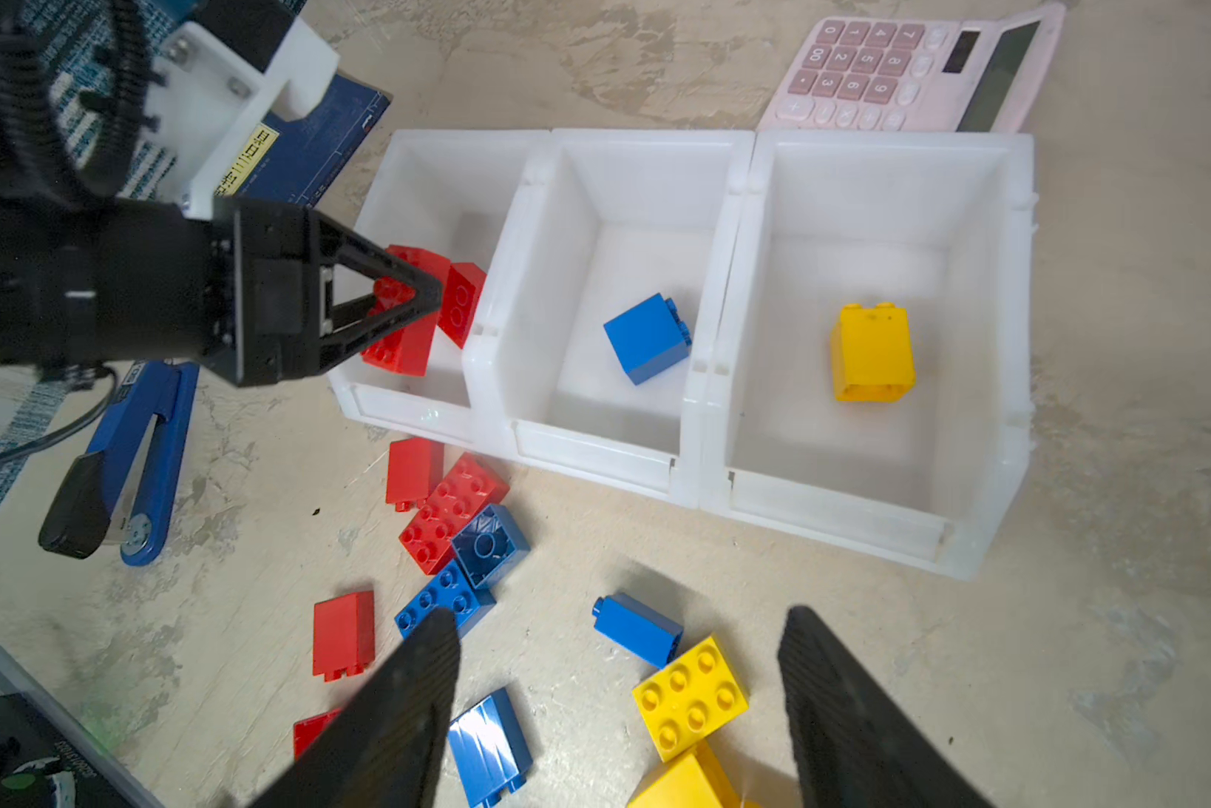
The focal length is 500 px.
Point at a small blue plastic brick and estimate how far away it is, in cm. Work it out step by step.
Position in the image: (650, 337)
Endpoints: (617, 356), (680, 320)
Apparent size = sqrt((680 - 617)**2 + (356 - 320)**2) = 73 px
True size ~ 4.1 cm
Distance from the camera = focal length * true size / apparent size = 500 * 4.1 / 73 = 28.1 cm
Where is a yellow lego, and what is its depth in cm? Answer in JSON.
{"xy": [872, 350], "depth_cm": 25.2}
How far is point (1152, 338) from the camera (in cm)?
25.1
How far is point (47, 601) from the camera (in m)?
0.40
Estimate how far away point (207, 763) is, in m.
0.32
